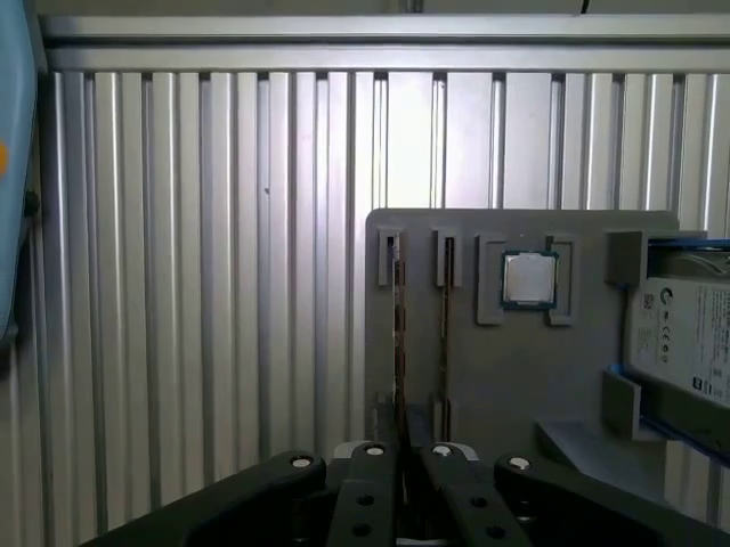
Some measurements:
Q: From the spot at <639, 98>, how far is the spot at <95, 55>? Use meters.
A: 0.366
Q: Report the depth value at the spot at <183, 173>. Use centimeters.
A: 30.6
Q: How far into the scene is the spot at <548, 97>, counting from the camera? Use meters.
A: 0.297
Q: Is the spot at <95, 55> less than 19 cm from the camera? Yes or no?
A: no
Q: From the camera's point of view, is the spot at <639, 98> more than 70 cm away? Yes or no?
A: no
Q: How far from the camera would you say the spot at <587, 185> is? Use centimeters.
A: 29.9
